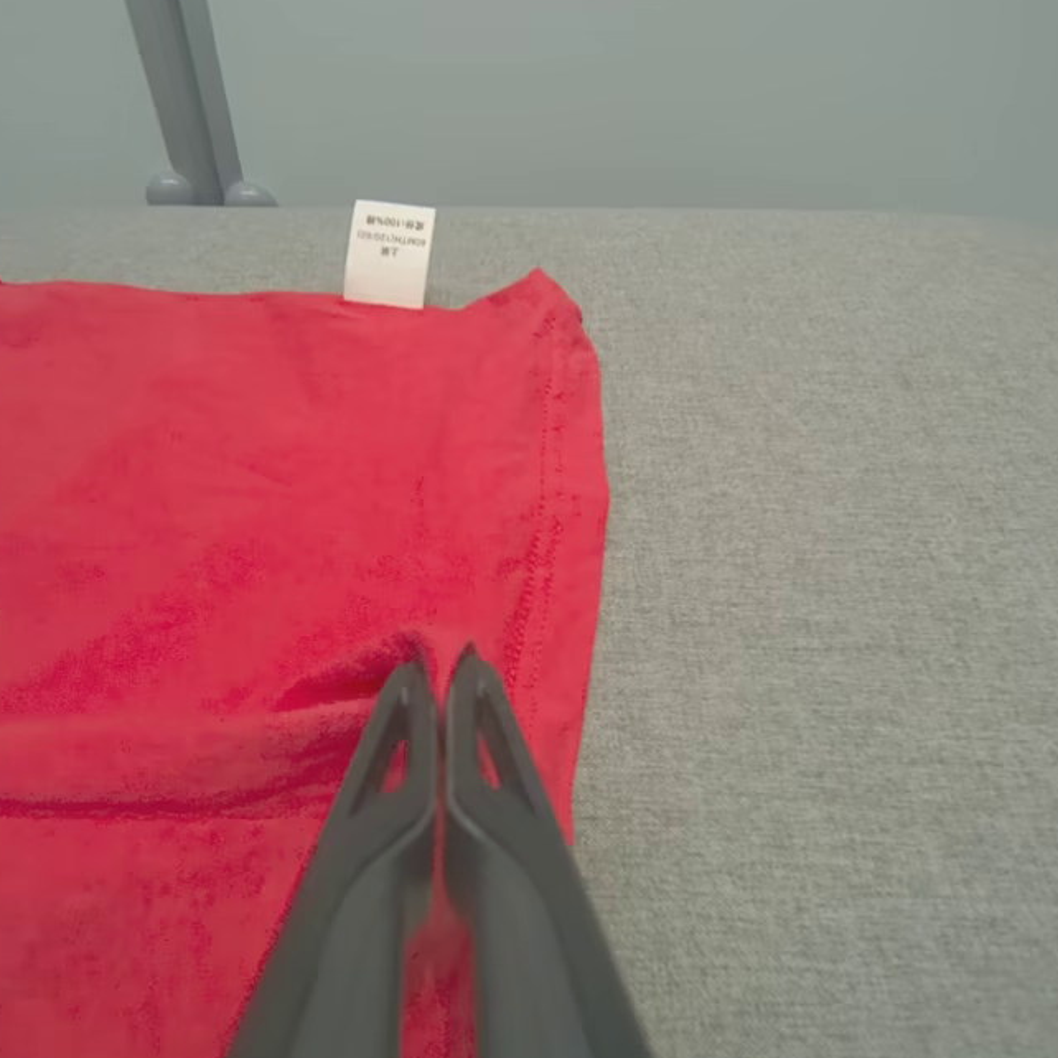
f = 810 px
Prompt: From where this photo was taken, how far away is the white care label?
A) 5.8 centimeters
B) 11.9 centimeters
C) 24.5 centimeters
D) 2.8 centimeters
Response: C

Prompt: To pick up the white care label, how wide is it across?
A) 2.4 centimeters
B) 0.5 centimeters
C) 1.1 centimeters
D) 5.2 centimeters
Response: A

